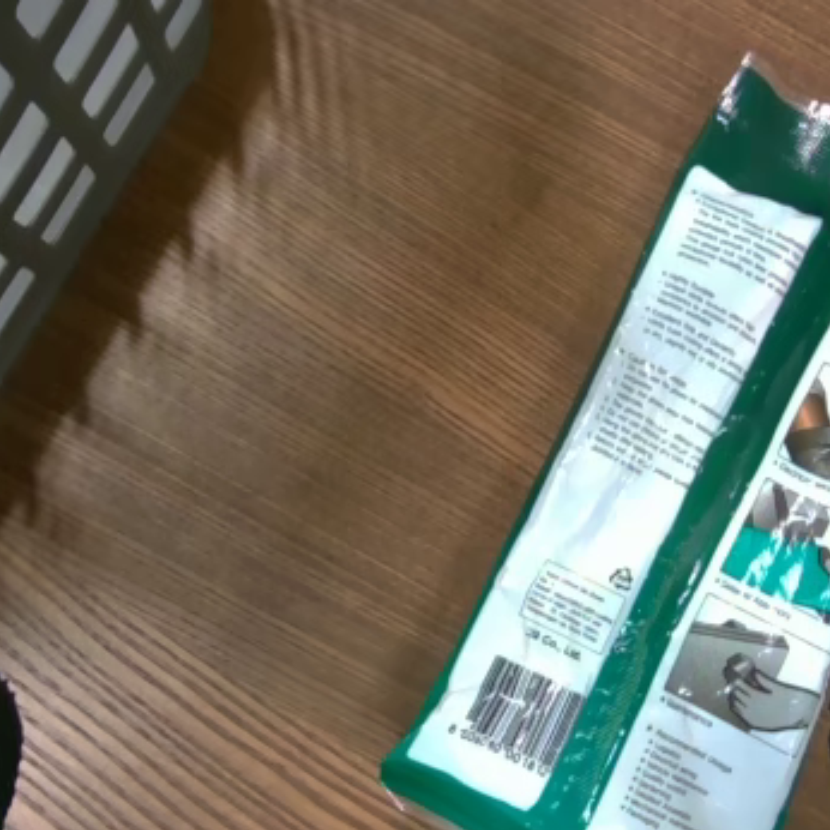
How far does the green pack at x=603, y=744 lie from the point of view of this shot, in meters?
0.272

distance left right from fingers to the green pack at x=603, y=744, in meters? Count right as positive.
0.062

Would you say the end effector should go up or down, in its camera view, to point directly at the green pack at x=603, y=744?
down

